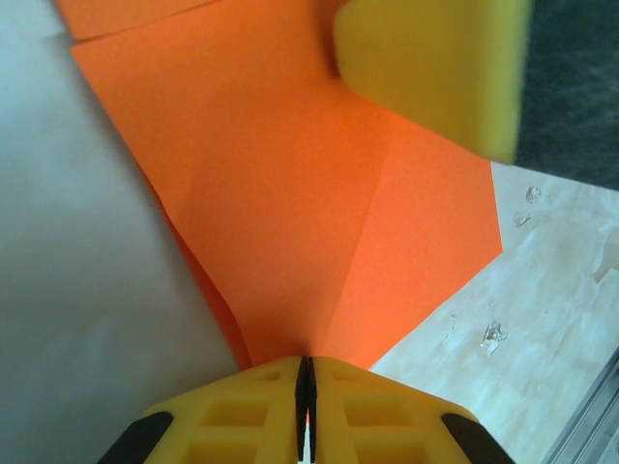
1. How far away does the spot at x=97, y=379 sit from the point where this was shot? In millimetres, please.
Estimated at 68mm.
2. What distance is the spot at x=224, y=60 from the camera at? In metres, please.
About 0.070m from the camera.
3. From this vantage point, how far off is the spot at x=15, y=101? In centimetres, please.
Depth: 5.5cm.
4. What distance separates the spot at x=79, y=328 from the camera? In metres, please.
Depth: 0.065m.
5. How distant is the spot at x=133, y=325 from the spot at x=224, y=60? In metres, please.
About 0.052m.
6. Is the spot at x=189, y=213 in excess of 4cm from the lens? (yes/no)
Yes.
